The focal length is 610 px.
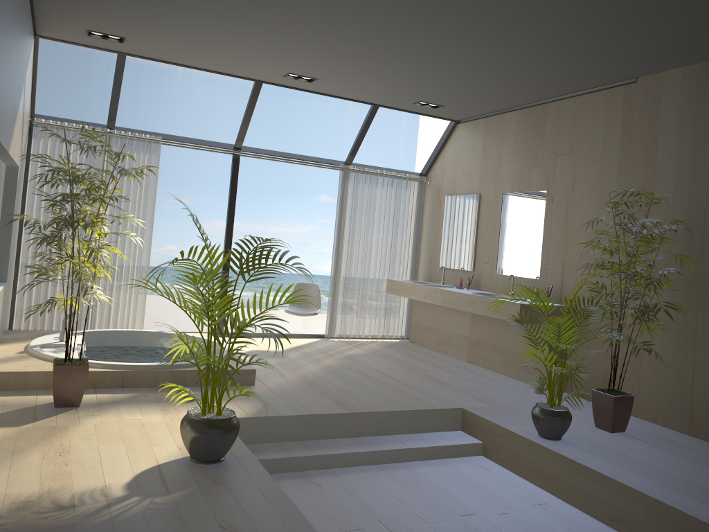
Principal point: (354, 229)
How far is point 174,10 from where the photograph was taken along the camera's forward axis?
451 cm

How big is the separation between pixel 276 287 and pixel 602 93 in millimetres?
13098

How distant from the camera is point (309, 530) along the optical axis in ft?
8.09

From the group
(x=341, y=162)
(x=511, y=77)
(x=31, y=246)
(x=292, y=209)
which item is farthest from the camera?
(x=292, y=209)

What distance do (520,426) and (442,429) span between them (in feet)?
1.93

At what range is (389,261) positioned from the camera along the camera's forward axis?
25.0ft

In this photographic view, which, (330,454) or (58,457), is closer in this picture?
(58,457)

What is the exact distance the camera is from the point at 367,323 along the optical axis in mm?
7539

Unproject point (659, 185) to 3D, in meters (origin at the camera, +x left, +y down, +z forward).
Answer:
(-2.41, -0.35, 4.84)

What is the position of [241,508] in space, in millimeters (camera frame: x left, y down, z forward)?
(479, 1187, 2611)

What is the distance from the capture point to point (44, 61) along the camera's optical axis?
585 inches

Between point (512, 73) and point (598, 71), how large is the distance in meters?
0.70

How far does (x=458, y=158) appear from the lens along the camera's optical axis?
734cm

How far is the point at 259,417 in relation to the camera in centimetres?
395

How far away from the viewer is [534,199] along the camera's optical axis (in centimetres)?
611

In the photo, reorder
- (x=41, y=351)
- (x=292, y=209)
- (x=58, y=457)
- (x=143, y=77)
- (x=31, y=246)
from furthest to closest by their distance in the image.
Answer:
(x=292, y=209) > (x=143, y=77) > (x=31, y=246) > (x=41, y=351) > (x=58, y=457)

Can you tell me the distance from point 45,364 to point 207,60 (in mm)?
3020

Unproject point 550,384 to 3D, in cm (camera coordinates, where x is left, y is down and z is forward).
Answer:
(-129, 102, 404)

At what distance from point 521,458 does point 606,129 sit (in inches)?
116

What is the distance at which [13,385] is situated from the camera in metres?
4.05

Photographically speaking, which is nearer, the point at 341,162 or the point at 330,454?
the point at 330,454

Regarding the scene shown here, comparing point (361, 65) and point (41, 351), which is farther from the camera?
point (361, 65)

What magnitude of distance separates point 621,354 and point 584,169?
1.66 metres
